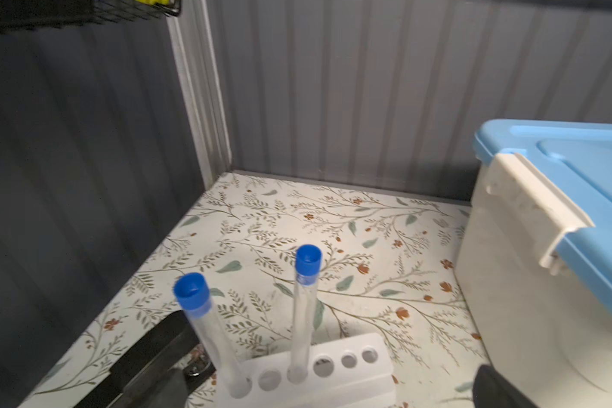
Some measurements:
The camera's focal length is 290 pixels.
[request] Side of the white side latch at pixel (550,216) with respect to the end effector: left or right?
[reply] Right.
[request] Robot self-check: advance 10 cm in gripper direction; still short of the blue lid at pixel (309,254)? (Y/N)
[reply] N.
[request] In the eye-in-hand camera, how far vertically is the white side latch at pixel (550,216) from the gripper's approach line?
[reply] 0.5 cm up.
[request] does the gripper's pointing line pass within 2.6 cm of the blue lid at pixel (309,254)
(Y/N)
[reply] Y.
